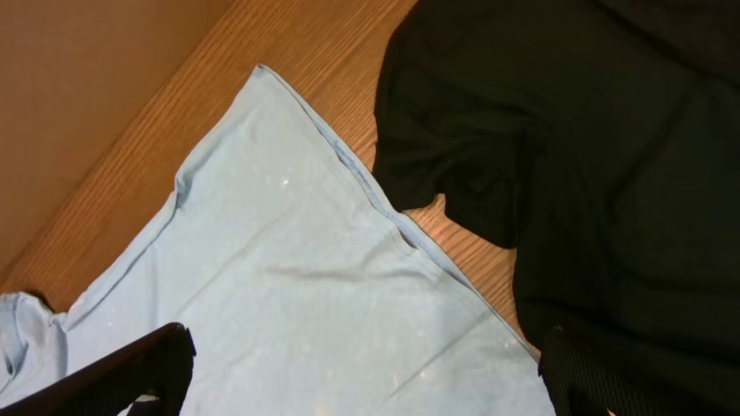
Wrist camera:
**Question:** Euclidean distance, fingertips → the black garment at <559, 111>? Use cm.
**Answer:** That's about 33.8cm.

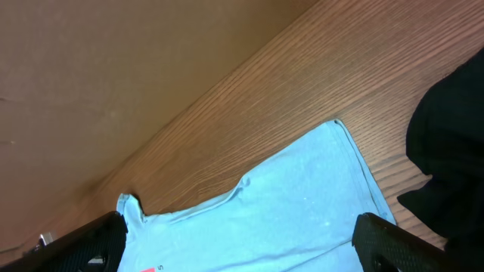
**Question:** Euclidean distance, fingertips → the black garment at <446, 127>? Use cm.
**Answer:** That's about 28.9cm.

